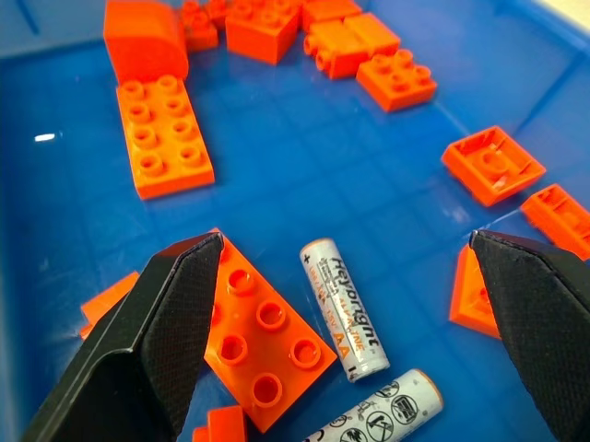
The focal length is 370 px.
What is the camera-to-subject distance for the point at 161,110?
165 millimetres

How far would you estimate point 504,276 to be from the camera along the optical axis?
0.287ft

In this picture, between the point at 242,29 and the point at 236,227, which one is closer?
the point at 236,227

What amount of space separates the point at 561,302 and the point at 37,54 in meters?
0.243

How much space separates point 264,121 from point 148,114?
54 millimetres

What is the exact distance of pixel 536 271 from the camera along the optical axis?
75mm

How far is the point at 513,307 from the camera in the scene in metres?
0.084

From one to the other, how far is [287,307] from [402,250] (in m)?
0.055

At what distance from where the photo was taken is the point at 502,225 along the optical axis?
0.160 meters

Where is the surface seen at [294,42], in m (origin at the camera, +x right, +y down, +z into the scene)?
(0.002, -0.108, 0.219)

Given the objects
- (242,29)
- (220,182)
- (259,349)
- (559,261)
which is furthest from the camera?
(242,29)

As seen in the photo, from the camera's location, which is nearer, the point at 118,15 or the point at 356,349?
the point at 356,349

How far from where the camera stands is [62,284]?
0.408 ft

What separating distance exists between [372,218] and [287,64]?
10.9 cm

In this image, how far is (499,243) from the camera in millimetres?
91

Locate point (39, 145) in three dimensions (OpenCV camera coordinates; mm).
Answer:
(-110, -33, 157)

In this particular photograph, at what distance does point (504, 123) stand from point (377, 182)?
90 millimetres

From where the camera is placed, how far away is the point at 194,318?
79mm

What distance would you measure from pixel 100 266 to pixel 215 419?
6.8 cm

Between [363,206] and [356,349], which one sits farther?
[363,206]

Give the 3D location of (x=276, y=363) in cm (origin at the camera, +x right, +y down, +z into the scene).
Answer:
(-0.5, 4.4, 11.1)

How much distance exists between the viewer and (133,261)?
0.132 metres

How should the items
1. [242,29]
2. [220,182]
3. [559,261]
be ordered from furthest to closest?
1. [242,29]
2. [220,182]
3. [559,261]
